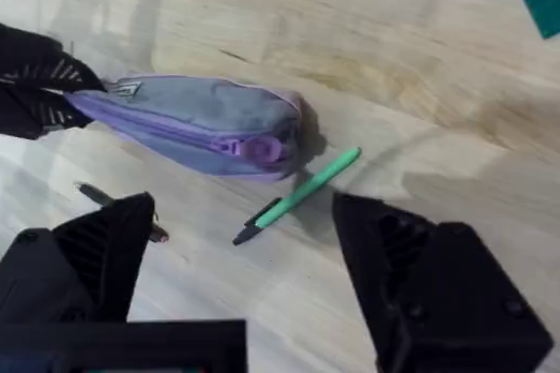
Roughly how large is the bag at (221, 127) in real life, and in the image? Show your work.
True size ≈ 18.2 cm
Edges: (81, 111), (298, 136)
Size in pixels = √((298 − 81)² + (136 − 111)²) = 218 px
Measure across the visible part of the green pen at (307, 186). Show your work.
True size ≈ 14.6 cm
Edges: (233, 241), (360, 148)
Size in pixels = √((360 − 233)² + (241 − 148)²) = 157 px
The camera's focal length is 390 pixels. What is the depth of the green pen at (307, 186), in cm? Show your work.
Depth = focal length × true size / size in pixels = 390 × 14.6 / 157 = 36.3 cm
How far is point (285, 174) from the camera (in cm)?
33.5
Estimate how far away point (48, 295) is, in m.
0.115
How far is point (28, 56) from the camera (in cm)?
32.2
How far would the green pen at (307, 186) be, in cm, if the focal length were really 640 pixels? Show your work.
Depth = focal length × true size / size in pixels = 640 × 14.6 / 157 = 59.5 cm
